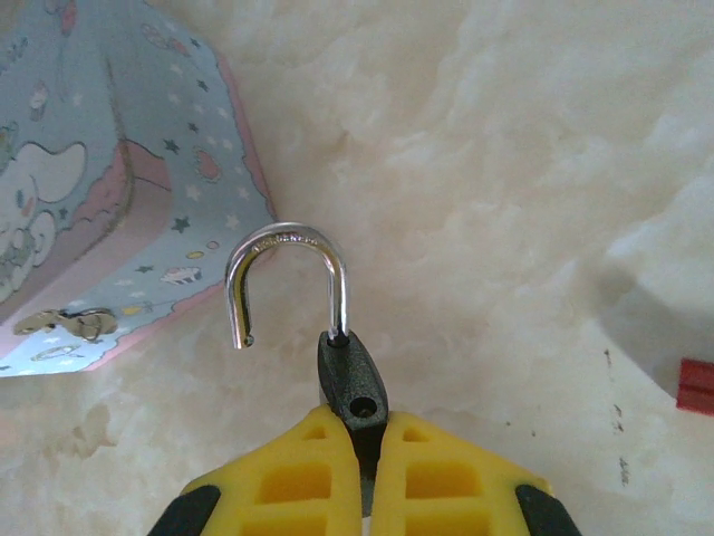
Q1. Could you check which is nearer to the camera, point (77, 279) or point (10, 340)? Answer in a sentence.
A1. Point (77, 279) is in front.

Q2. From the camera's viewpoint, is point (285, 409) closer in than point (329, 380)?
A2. No.

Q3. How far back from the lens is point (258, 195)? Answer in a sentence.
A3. It's roughly 0.197 m from the lens.

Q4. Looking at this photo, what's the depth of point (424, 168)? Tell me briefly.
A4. About 0.167 m from the camera.

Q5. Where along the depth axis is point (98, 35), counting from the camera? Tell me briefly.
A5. Approximately 0.156 m.

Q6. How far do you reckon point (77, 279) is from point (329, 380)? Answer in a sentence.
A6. I get 0.116 m.

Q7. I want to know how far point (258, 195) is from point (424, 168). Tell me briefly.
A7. About 0.076 m.

